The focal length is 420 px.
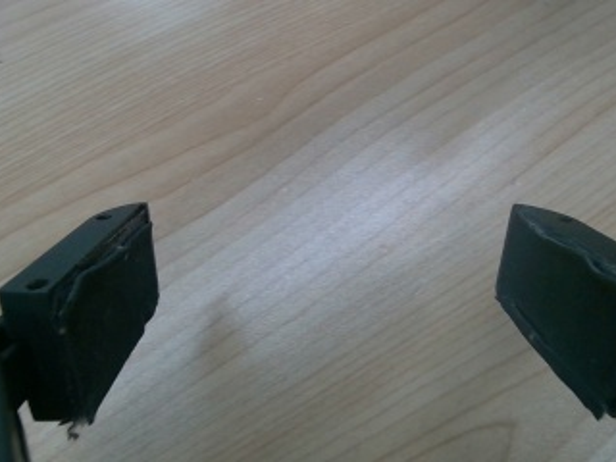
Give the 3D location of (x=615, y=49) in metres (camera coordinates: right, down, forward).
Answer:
(0.115, -0.068, 0.156)

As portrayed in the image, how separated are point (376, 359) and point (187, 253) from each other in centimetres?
6.6

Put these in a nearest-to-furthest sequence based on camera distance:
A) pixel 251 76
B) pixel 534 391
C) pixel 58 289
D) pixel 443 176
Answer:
pixel 58 289 → pixel 534 391 → pixel 443 176 → pixel 251 76

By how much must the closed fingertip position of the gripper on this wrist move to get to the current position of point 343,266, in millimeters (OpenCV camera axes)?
(3, 9, 17)

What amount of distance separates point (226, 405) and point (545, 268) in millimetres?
87

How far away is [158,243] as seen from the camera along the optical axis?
0.13 metres

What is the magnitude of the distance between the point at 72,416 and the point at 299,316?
0.215ft

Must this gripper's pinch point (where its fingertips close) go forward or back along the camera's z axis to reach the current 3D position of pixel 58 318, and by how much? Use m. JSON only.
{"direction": "back", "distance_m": 0.046}

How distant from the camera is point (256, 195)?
0.456 ft

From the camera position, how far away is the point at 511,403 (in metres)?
0.11

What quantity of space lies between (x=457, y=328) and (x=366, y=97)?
8.6 centimetres

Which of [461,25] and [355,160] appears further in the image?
[461,25]

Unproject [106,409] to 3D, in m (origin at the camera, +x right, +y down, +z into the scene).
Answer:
(-0.056, 0.050, 0.116)

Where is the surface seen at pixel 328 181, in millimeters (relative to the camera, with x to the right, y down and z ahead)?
(7, -16, 140)

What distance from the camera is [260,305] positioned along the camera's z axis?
12.5 cm

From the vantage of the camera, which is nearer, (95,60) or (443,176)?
(443,176)

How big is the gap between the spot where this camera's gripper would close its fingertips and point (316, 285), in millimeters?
21

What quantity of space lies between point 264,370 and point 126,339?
0.148 ft

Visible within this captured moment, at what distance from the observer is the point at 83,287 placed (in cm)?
7.0

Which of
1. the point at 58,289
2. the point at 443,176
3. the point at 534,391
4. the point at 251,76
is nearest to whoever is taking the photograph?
the point at 58,289

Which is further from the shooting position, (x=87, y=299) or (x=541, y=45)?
(x=541, y=45)

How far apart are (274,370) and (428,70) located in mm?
120

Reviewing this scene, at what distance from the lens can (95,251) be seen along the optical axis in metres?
0.08

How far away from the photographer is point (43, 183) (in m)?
0.14

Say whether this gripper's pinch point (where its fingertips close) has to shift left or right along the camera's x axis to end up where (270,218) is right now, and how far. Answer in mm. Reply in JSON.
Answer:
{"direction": "left", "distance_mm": 21}

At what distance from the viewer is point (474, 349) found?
0.386 ft

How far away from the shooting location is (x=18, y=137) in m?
0.15
